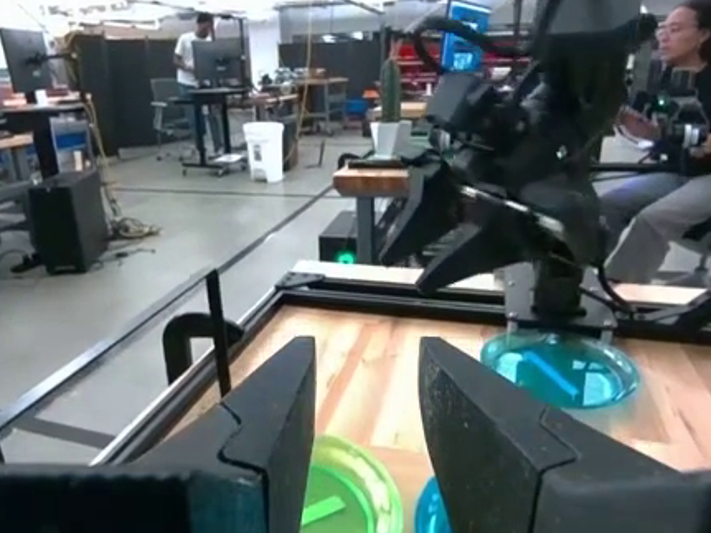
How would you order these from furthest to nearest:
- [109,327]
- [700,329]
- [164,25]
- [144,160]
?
[144,160], [164,25], [109,327], [700,329]

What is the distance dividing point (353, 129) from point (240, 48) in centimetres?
146.7

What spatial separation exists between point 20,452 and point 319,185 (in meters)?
3.857

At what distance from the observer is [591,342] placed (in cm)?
62.3

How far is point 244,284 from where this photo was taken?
296.7 centimetres

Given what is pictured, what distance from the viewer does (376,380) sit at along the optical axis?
22.70 inches

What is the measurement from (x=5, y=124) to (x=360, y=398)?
388.1cm

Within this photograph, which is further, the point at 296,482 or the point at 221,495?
the point at 296,482

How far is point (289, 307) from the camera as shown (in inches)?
29.56

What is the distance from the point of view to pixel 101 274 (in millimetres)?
3184

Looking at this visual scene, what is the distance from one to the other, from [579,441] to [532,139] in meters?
0.346

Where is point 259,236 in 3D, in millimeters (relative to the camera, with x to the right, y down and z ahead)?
(-687, -212, 3789)

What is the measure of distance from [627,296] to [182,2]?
5730 millimetres

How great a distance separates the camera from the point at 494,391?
80 millimetres

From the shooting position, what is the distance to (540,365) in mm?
593

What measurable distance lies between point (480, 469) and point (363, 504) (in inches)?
12.05

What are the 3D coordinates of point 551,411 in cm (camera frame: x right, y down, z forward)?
(2.7, 2.0, 7.5)

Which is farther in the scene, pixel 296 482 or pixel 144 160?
pixel 144 160

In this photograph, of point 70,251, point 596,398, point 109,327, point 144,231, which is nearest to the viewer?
point 596,398

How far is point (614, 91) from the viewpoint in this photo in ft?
1.215

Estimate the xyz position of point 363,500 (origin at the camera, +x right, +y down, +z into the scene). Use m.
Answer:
(0.005, 0.156, 0.354)

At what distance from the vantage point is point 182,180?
5.433 meters

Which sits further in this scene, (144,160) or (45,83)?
(144,160)
